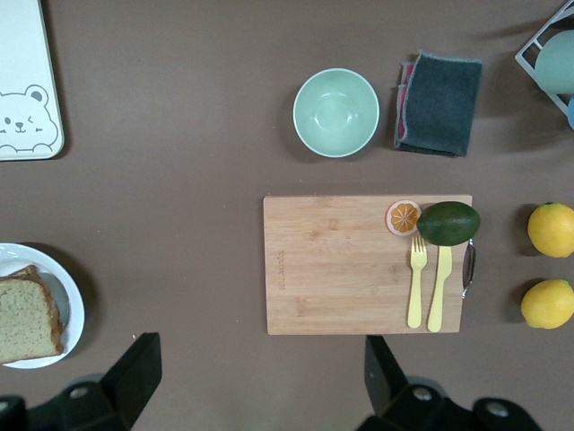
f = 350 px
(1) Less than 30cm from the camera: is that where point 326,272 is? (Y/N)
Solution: N
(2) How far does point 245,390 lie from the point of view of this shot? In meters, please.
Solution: Around 0.634m.
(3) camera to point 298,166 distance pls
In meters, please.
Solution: Point 298,166 sits about 0.553m away.
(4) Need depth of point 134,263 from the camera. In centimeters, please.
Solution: Approximately 58.9cm.
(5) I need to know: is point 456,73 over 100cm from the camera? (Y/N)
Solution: N
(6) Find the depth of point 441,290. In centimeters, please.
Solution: Estimated at 57.5cm.
